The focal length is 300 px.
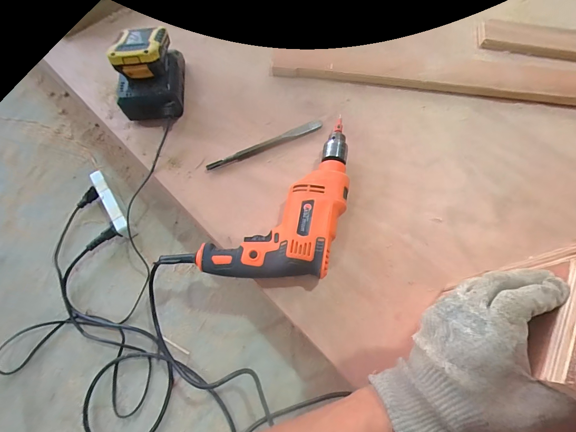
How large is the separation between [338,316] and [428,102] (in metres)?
0.426

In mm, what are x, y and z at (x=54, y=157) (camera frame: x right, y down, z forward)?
(-482, -121, 624)

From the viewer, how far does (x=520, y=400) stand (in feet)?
0.694

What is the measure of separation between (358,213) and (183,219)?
0.336 m

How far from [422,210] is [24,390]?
0.746 meters

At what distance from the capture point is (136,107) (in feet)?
1.701

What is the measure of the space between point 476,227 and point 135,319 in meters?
0.596

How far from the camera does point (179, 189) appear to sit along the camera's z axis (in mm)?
502

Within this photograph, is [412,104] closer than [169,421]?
No

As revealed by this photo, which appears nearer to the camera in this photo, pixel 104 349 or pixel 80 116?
pixel 104 349

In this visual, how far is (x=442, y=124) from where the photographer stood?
1.810 feet

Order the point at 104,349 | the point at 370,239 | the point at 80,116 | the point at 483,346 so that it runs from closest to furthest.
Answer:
the point at 483,346
the point at 370,239
the point at 104,349
the point at 80,116

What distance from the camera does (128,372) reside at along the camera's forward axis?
0.511m

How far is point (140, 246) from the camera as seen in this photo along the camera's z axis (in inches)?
22.46

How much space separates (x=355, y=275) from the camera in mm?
459

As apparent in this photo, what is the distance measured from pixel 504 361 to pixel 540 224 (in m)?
0.386

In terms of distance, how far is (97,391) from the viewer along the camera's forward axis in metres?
0.500

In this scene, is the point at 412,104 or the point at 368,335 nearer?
the point at 368,335

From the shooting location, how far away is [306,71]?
1.888 ft

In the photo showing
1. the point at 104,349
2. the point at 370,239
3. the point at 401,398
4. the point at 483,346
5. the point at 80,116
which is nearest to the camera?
the point at 483,346

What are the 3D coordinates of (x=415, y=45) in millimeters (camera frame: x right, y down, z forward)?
(261, -350, 619)

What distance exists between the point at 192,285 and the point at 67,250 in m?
0.241

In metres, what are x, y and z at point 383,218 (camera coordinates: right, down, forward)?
(0.155, 0.005, 0.492)
